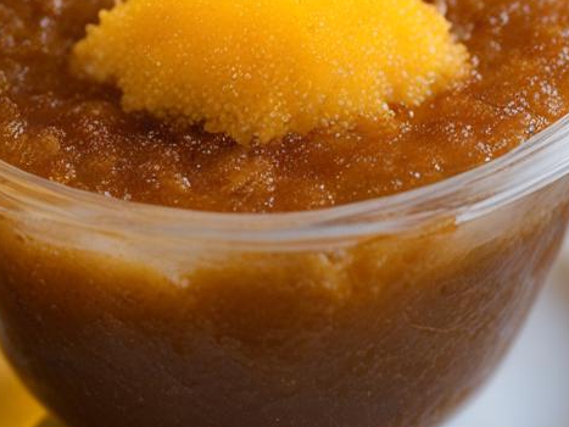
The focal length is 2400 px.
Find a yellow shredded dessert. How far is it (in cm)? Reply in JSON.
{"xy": [271, 43], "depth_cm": 34.3}
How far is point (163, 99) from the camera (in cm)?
34.7
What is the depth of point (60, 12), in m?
0.375
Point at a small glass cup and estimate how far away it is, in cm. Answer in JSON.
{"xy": [252, 286], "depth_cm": 33.1}
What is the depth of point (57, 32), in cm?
37.2
